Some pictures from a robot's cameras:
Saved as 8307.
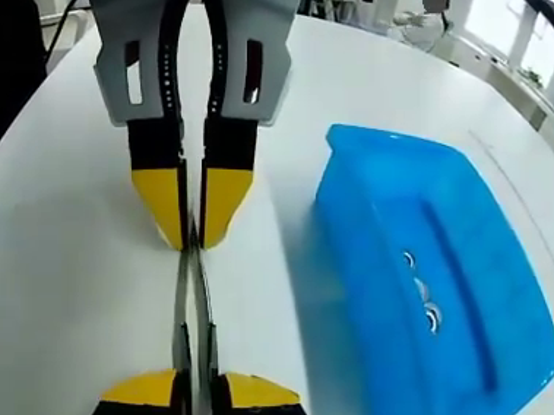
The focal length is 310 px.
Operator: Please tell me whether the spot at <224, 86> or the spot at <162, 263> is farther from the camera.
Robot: The spot at <162, 263>
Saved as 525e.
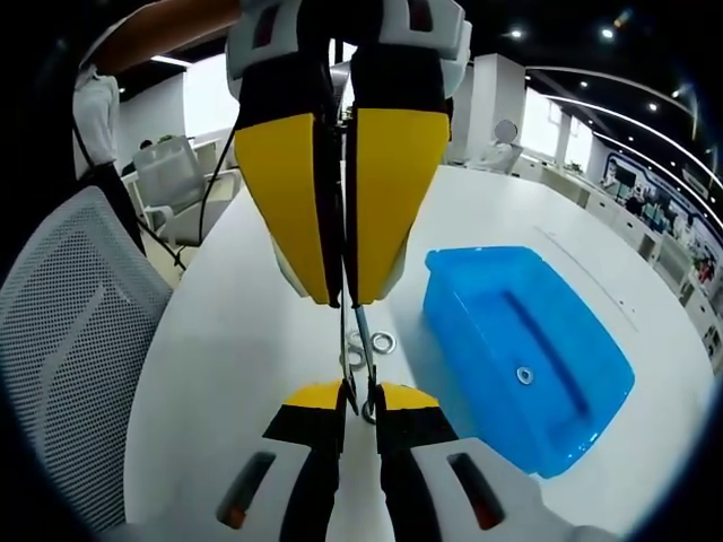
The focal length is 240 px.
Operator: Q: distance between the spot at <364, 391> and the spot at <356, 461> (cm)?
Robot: 4.7 cm
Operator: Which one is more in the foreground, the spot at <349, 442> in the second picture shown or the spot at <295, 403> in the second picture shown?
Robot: The spot at <295, 403> in the second picture shown
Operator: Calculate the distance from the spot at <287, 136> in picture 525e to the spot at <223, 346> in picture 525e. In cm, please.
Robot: 16.6 cm
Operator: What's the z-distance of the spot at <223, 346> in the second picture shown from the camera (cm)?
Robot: 15.6 cm
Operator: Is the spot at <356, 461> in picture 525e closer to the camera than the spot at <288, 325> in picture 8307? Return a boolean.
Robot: True
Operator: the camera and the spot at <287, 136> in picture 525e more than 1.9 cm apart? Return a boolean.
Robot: True
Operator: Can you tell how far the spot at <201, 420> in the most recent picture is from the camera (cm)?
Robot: 10.6 cm
